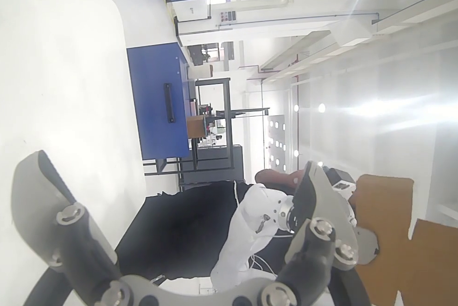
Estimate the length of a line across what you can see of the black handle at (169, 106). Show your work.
Actual size ≈ 13.8 cm
Edge pixels: (167, 82), (171, 122)
Apparent size = √((171 - 167)² + (122 - 82)²) = 40 px
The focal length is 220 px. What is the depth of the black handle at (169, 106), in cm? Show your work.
Distance = focal length × actual size / apparent size = 220 × 13.8 / 40 = 75.9 cm
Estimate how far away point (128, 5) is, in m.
2.774
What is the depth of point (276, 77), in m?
6.956
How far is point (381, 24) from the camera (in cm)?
445.2
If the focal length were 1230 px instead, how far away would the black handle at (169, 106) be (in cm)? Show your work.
Distance = focal length × actual size / apparent size = 1230 × 13.8 / 40 = 424.4 cm
